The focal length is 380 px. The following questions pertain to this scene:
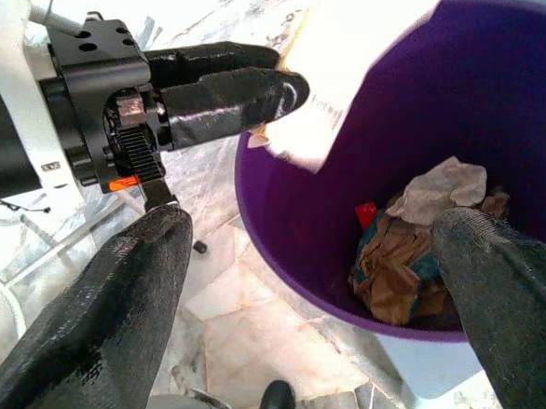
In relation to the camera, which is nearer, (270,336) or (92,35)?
(92,35)

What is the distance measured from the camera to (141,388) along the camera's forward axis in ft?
0.236

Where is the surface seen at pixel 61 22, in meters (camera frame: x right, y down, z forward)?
(-0.064, -0.055, 0.113)

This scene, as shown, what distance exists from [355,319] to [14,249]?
130.7cm

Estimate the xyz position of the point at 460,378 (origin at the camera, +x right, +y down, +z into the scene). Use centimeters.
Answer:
(22.0, 20.4, 44.6)

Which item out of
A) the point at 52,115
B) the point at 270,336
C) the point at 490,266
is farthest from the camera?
the point at 270,336

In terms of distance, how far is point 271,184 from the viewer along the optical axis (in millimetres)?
348

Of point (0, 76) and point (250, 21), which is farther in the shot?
point (250, 21)

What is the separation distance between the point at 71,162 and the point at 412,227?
42.5cm

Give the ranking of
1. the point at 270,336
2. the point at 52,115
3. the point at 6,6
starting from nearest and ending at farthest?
the point at 6,6 < the point at 52,115 < the point at 270,336

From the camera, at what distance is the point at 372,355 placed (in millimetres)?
702

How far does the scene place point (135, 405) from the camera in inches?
2.82

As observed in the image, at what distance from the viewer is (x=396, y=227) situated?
48.3cm

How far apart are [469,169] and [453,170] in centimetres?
1.7

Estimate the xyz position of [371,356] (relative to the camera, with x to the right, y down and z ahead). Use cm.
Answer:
(18.1, 28.0, 70.3)

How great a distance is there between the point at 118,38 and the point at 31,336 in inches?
4.49

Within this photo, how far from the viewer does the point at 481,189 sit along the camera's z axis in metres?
0.428

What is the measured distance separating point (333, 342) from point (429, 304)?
13.59 inches

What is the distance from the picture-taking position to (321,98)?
19.3 centimetres

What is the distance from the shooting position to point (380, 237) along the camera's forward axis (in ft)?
1.600

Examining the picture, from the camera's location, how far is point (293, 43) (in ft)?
0.597

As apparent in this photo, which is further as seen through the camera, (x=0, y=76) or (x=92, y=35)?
(x=92, y=35)

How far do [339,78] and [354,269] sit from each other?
1.089 feet
